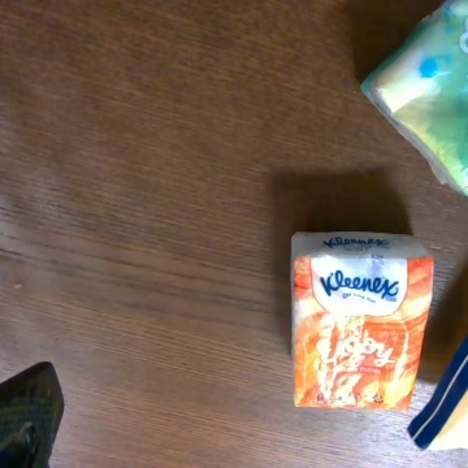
<question>I'd like the real length of the orange pack at column 363, row 272, please.</question>
<answer>2.9 in</answer>
<question>Would a 3.2 in slot accommodate the orange pack at column 363, row 272 widthwise? (yes/no)</question>
<answer>yes</answer>
<question>Can you tell how far the orange pack at column 363, row 272 is from the camera?</question>
<answer>6.1 in</answer>
